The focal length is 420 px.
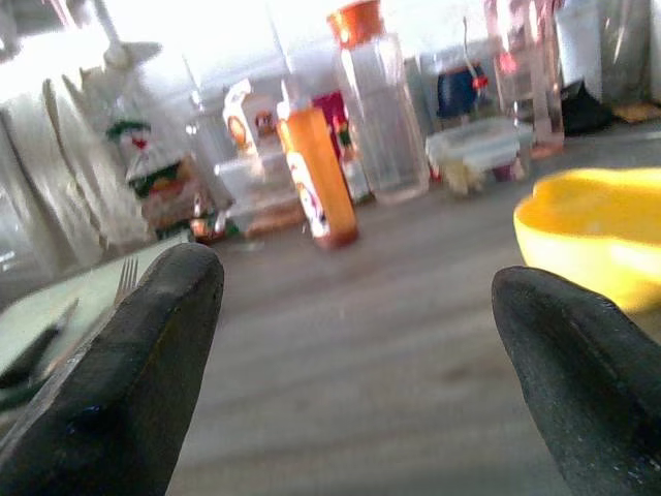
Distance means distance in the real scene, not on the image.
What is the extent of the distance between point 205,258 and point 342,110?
1.768 ft

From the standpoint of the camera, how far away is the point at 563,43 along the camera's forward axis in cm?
59.1

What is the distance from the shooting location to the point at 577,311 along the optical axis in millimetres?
72

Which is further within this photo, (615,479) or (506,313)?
(506,313)

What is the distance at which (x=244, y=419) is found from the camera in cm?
25.5

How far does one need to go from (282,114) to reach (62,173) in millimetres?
640

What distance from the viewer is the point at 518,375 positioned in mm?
92

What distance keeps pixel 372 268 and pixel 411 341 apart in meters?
0.13

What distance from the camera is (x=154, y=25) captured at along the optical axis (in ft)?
2.49

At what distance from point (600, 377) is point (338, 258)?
38.3 centimetres

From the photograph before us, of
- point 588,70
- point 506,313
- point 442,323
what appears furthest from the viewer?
point 588,70

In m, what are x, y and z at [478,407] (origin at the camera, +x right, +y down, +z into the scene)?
(0.072, 0.079, 0.208)

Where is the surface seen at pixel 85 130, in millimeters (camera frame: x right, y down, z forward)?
(-473, -226, 797)

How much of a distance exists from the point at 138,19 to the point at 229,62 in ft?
0.59

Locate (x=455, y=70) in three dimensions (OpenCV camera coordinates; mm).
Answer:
(189, -275, 643)

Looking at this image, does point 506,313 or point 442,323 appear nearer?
point 506,313

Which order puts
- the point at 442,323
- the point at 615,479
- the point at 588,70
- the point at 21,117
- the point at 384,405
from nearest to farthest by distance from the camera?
the point at 615,479 < the point at 384,405 < the point at 442,323 < the point at 588,70 < the point at 21,117

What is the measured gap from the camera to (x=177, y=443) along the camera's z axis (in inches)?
3.03

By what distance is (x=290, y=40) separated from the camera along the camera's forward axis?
0.74 m

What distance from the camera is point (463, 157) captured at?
0.45 m

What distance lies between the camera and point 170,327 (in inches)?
2.72

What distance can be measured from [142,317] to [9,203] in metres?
1.09

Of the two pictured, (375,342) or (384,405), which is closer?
(384,405)
